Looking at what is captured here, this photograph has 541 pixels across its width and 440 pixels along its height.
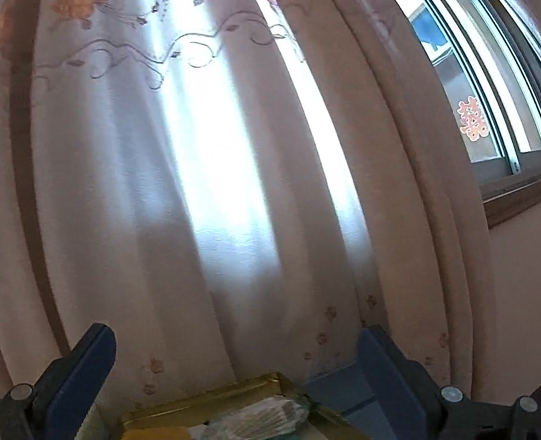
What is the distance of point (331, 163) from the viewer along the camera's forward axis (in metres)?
0.42

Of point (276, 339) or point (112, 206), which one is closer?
point (112, 206)

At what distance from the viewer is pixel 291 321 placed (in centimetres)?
39.6

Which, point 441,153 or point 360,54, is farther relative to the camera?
point 441,153

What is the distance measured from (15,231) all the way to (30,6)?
39.8 centimetres

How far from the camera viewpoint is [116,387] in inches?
12.50

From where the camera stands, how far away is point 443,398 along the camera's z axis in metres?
0.06

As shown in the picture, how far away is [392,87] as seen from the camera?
0.32 m

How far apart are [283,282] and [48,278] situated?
30.0 cm

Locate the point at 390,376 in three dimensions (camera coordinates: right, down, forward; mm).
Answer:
(37, 45, 79)

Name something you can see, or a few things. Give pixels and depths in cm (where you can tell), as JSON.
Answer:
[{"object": "long curtain", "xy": [180, 193], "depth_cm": 37.0}, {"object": "clear plastic pack", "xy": [256, 421]}, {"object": "window", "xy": [459, 66]}]

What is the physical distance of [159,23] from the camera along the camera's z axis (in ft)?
1.36

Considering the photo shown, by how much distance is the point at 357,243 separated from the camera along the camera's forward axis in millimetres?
429

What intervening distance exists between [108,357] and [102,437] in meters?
0.32

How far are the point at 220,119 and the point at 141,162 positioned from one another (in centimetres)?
12.0

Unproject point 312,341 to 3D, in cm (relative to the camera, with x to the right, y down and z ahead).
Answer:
(5.9, 16.3, 40.0)

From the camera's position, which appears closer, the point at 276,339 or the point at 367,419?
the point at 367,419

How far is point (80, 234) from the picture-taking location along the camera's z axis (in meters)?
0.32
